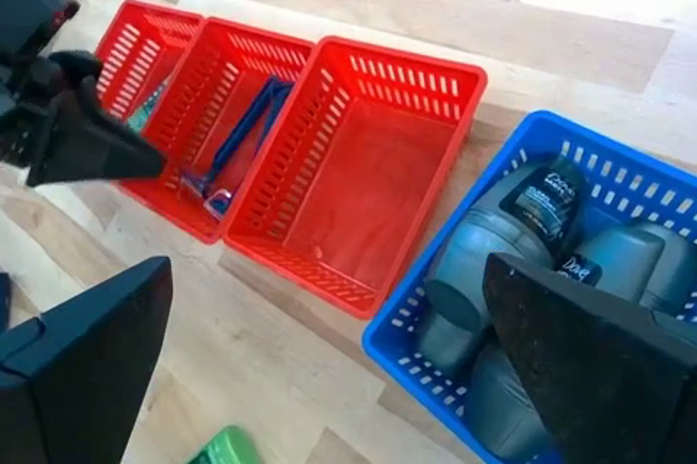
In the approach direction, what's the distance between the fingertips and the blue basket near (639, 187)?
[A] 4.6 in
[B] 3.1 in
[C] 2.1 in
A

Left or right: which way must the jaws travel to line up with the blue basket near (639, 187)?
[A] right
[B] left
A

